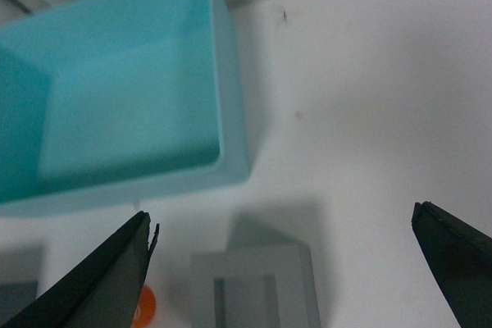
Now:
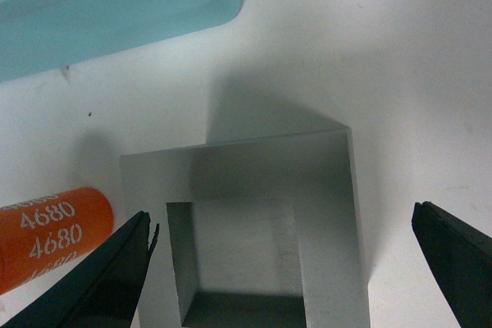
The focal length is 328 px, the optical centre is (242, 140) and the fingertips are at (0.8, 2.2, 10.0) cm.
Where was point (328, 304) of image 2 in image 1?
out of view
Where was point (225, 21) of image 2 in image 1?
[240, 183]
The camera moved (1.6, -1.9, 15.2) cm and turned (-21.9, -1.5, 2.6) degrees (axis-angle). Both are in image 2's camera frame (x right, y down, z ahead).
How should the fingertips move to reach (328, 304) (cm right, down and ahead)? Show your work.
Same point in image 1: out of view, so can't triangulate
Depth by eye ≈ 11.0 cm
Right of the camera = (x − centre x) × depth / focal length = (328 − 242) × 11.0 / 328 = 2.9 cm
Down from the camera = (y − centre y) × depth / focal length = (304 − 140) × 11.0 / 328 = 5.5 cm
From the fingertips = (right, down, depth) − fingertips = (2.9, 5.5, 11.0) − (0.8, 2.2, 10.0) = (2.1, 3.3, 1.0) cm
Between the fingers? no
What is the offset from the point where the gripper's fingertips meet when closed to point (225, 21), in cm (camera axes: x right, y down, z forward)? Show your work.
Same point in image 1: (240, 183)
Lens distortion: small
With the camera's turn undone = (240, 183) rotated by (21.9, 1.5, -2.6) degrees = (248, 55)
Disparity in y = 55 − 21 = 34 px
Pixels from centre = 55 − 140 = -85 px
Depth = (focal length × move down − pixels from centre × move ahead) / disparity = (328 × (-1.9) − (-85) × 15.2) / 34 = (-623.2 − (-1292)) / 34 = 668.8 / 34 = 19.7 cm
Right of the camera = (x − centre x) × depth / focal length = (225 − 242) × 19.7 / 328 = -1.0 cm
Down from the camera = (y − centre y) × depth / focal length = (21 − 140) × 19.7 / 328 = -7.1 cm
From the fingertips = (right, down, depth) − fingertips = (-1.0, -7.1, 19.7) − (0.8, 2.2, 10.0) = (-1.8, -9.3, 9.7) cm
Between the fingers? no
